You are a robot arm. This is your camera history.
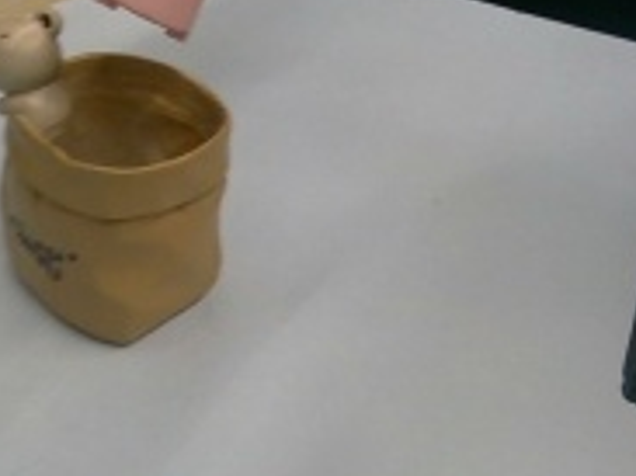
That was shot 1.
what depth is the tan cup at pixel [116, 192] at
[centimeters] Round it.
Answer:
Roughly 22cm.
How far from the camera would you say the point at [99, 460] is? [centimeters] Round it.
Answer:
I'd estimate 23cm.
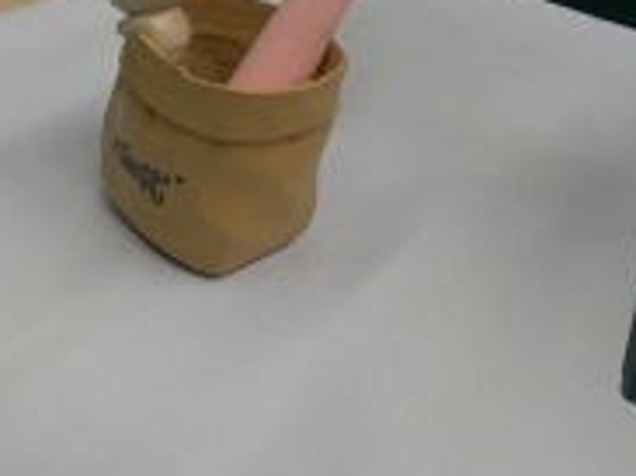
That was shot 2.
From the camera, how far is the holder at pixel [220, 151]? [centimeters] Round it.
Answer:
About 24cm from the camera.
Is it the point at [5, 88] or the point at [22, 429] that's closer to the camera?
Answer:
That's the point at [22, 429].
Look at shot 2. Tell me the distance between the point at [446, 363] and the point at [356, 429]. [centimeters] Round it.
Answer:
approx 5cm
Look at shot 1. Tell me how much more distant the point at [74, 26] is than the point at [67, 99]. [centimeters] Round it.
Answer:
The gap is 22cm.
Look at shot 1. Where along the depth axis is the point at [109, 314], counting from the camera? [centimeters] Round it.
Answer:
About 25cm from the camera.
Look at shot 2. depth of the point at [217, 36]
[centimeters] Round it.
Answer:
It's roughly 29cm from the lens.
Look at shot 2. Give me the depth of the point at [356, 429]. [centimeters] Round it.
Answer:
It's 24cm away.
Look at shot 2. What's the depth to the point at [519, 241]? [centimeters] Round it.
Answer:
33cm, roughly.
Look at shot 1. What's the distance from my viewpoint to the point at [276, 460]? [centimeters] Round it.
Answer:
Close to 24cm.
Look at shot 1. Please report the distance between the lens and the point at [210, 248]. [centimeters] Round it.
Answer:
27cm or so.
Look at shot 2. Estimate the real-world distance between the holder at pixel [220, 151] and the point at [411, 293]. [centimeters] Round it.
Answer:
Looks like 10cm.
